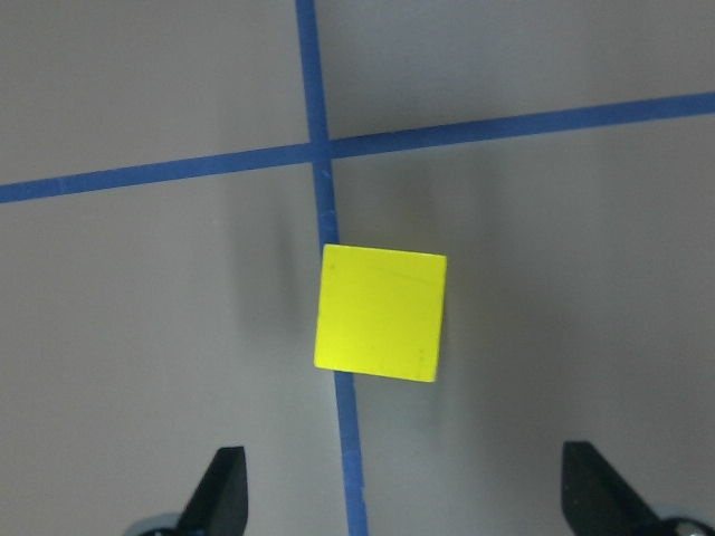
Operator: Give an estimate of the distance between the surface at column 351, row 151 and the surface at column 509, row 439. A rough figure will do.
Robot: around 16 cm
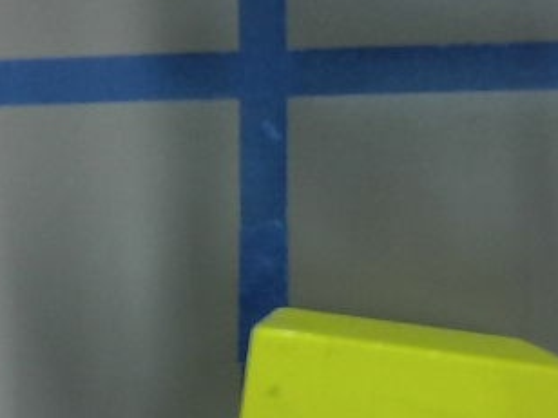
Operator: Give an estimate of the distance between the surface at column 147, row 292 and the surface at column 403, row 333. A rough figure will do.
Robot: around 6 cm
